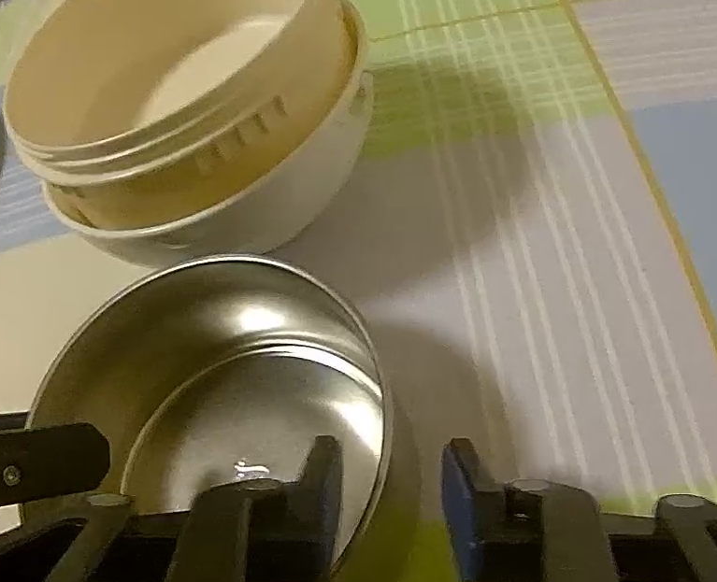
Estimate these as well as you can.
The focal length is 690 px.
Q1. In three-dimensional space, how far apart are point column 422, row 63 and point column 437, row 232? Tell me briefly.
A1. About 10 cm apart.

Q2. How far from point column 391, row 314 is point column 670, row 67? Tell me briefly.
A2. approx 16 cm

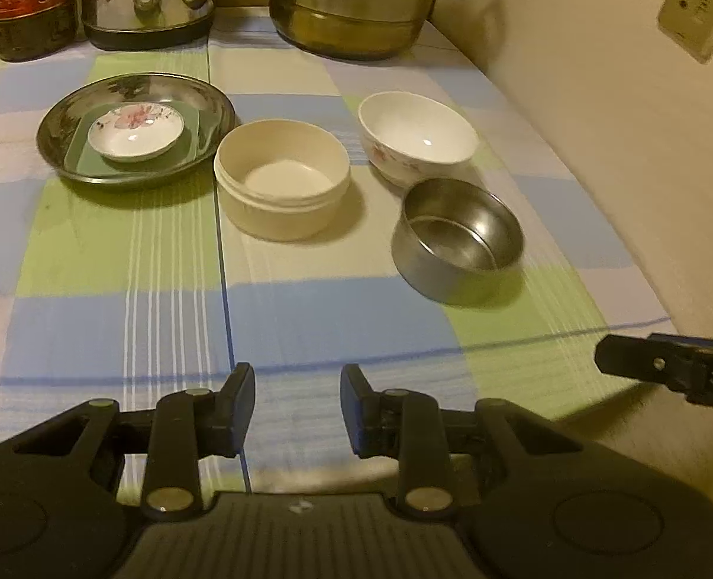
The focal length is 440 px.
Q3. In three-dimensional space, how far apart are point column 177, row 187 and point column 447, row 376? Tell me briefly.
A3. About 29 cm apart.

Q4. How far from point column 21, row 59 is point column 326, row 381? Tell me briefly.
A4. approx 67 cm

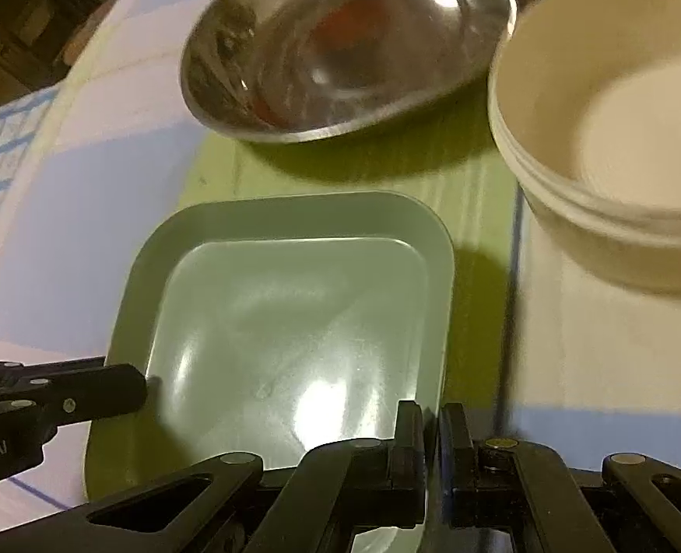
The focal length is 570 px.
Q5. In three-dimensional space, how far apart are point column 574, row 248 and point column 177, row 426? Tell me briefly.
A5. About 15 cm apart.

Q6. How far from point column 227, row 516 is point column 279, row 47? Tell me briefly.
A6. approx 29 cm

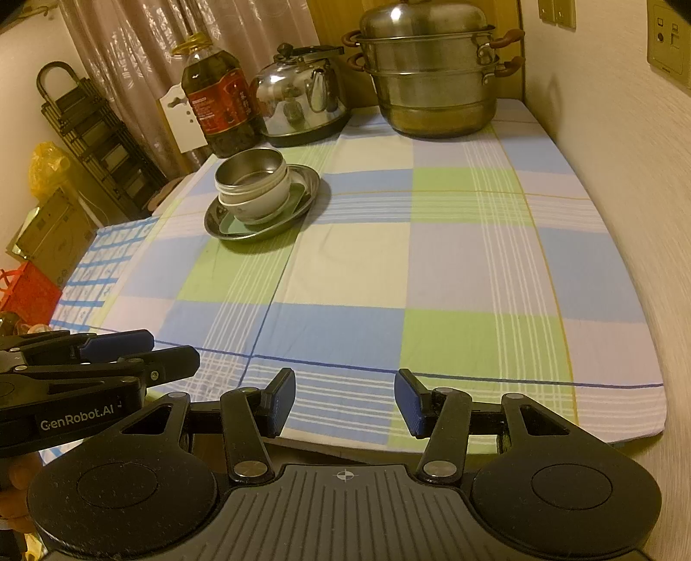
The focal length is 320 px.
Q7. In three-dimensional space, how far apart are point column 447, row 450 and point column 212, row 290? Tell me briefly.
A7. About 45 cm apart.

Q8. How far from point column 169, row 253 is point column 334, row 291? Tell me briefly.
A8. approx 36 cm

